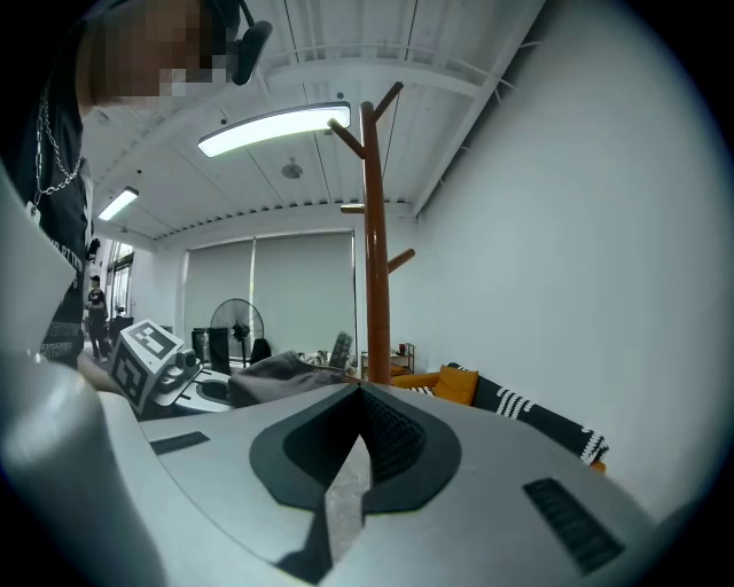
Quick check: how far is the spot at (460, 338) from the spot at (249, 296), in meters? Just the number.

3.03

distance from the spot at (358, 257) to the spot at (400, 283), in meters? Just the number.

0.73

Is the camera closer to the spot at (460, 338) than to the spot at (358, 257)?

yes

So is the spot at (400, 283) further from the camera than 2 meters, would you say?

yes

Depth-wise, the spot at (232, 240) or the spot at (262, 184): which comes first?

spot at (262, 184)

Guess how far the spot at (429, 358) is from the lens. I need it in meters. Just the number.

2.30

